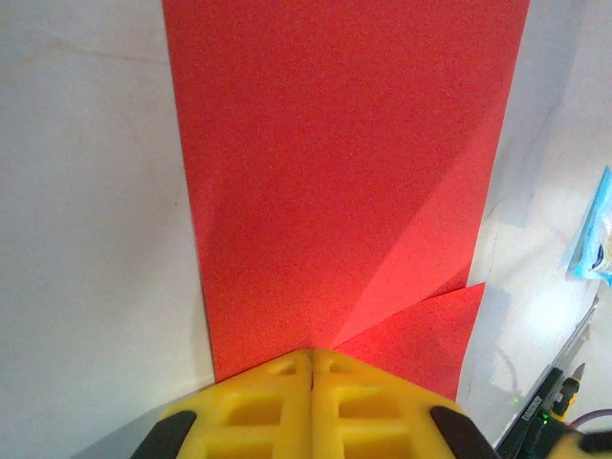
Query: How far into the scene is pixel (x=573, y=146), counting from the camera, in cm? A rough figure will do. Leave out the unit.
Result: 21
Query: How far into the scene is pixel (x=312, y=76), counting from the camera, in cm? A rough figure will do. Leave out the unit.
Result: 7
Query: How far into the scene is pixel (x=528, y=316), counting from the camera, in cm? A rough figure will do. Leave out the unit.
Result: 26
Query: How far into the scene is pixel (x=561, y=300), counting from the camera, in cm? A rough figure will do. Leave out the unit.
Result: 34
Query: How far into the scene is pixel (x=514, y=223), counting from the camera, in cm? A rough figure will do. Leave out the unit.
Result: 18
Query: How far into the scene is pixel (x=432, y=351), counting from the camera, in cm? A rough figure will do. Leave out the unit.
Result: 15
